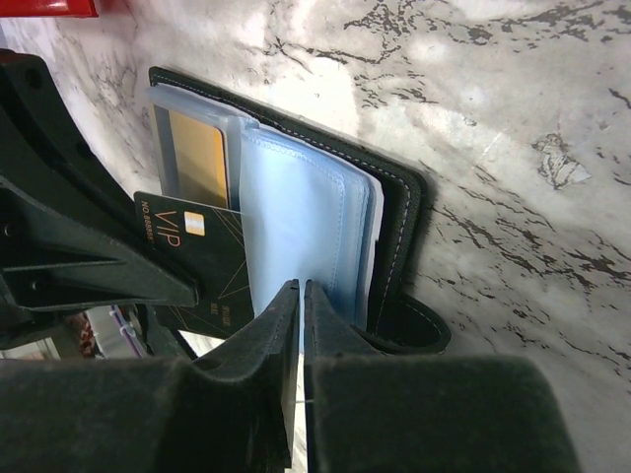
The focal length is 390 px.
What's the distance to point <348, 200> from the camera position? 115 millimetres
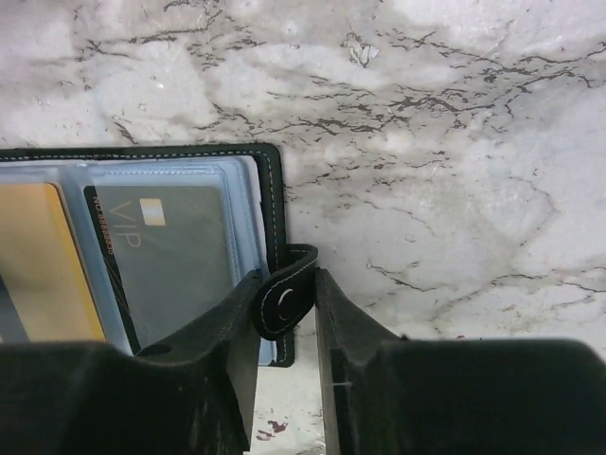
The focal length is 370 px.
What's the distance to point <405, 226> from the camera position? 143 millimetres
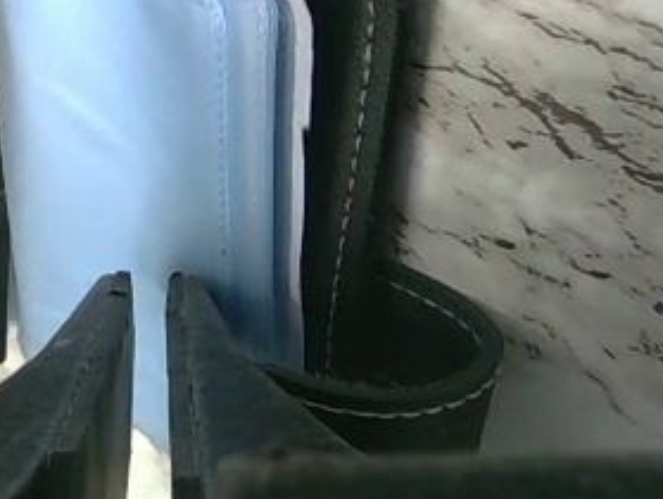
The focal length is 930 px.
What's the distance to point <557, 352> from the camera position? 119 millimetres
